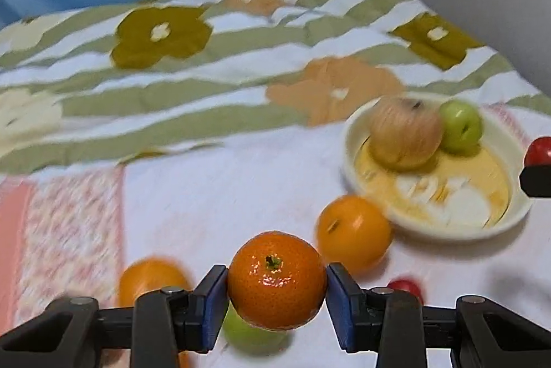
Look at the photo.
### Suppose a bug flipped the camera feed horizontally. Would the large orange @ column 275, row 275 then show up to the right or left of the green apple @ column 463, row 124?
Right

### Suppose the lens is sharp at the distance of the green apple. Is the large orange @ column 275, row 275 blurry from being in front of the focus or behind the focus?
In front of the focus

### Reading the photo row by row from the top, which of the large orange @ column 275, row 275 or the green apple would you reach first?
The green apple

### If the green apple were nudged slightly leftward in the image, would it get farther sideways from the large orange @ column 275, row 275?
No

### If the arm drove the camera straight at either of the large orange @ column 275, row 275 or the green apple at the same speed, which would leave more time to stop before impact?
The green apple

